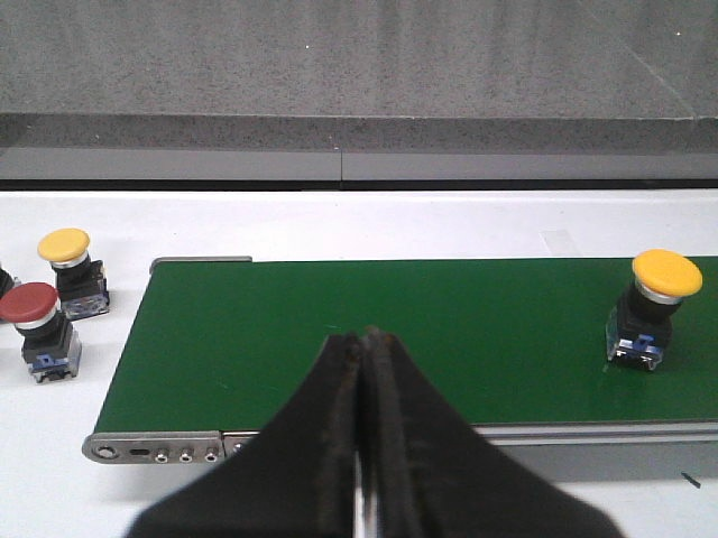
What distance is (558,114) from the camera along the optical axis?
58.7cm

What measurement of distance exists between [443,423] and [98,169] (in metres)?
0.62

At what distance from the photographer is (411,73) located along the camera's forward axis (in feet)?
2.16

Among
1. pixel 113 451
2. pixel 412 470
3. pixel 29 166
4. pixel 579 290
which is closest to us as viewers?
pixel 412 470

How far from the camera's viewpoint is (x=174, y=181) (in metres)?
0.63

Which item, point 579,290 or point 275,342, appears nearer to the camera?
point 275,342

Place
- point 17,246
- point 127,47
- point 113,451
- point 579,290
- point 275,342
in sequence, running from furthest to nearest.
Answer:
point 127,47
point 17,246
point 579,290
point 275,342
point 113,451

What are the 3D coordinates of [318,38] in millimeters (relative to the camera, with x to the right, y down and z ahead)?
(-56, -274, 736)

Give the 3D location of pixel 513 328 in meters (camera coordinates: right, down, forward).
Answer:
(0.109, 0.060, 0.392)

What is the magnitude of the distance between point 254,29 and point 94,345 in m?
0.49

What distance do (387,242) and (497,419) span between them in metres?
0.26

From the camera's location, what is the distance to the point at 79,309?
0.47 metres

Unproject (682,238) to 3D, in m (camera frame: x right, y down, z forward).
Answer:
(0.341, -0.006, 0.586)

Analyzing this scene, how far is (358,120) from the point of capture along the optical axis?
0.57 meters

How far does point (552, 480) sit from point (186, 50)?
614 millimetres

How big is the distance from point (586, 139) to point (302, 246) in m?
0.33

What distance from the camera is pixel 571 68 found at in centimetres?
68.1

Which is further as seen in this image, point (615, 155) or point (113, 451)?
point (615, 155)

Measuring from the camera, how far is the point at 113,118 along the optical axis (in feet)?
1.85

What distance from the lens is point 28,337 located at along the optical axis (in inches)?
15.79

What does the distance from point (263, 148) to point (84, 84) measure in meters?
0.21

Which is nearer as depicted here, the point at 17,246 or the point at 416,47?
the point at 17,246

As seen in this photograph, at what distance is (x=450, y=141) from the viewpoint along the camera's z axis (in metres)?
0.59
